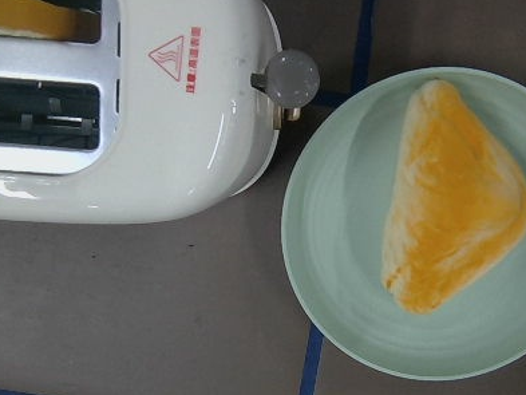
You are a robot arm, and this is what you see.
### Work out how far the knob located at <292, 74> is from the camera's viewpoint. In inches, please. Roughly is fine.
Roughly 10 in.

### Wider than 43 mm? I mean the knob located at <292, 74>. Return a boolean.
false

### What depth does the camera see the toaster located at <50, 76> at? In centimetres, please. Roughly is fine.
About 25 cm from the camera.

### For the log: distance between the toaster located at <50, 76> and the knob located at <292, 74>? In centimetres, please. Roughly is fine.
It's about 10 cm.

